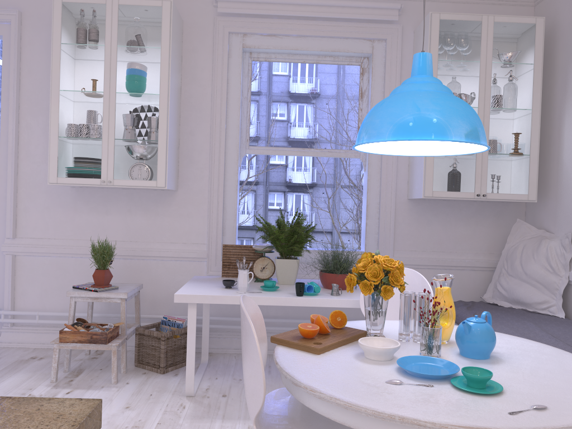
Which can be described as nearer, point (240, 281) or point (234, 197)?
point (240, 281)

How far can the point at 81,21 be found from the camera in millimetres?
3409

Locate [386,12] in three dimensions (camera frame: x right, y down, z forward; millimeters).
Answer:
(764, -1543, 3774)

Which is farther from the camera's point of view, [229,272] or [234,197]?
[234,197]

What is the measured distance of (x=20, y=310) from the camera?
3827 mm

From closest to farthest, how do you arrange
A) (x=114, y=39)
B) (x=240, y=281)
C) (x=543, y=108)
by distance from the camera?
(x=240, y=281) → (x=114, y=39) → (x=543, y=108)

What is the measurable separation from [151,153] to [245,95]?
3.17ft

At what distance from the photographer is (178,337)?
347 cm

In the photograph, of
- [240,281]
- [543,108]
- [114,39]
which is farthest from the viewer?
[543,108]

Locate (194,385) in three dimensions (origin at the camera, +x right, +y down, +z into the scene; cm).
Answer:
(-54, 100, 290)

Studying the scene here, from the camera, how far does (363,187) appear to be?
13.3ft

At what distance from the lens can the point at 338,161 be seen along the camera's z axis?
7219 mm

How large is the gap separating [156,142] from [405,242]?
6.67 feet

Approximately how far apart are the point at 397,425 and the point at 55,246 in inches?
129

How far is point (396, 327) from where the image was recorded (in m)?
2.18

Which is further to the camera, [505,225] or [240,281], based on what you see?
[505,225]

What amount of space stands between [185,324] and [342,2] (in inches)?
104

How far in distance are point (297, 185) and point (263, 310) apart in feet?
11.6

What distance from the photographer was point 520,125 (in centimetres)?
351

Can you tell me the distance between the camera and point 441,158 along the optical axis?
3.49 meters

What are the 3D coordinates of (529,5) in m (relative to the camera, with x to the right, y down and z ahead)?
(1.91, -1.63, 3.88)

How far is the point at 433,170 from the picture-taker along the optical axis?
3494mm

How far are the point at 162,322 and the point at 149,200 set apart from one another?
3.07 ft
